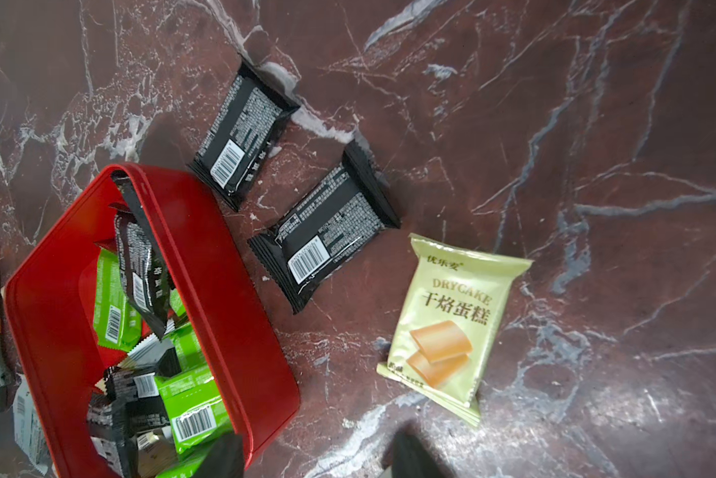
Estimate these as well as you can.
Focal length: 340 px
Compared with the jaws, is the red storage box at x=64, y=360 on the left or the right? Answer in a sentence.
Measured against the claw, the red storage box at x=64, y=360 lies left.

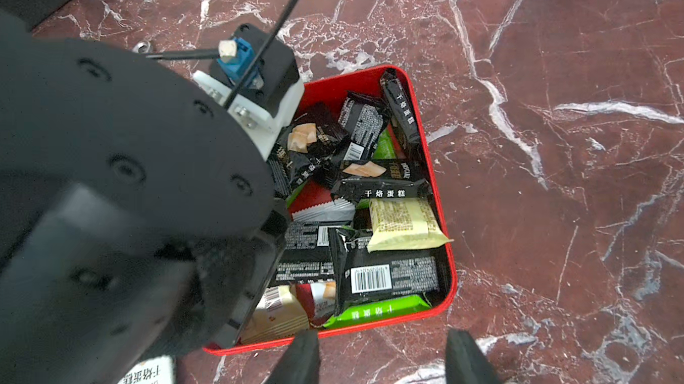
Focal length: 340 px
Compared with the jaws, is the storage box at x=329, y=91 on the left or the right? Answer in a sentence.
Measured against the claw, the storage box at x=329, y=91 lies left.

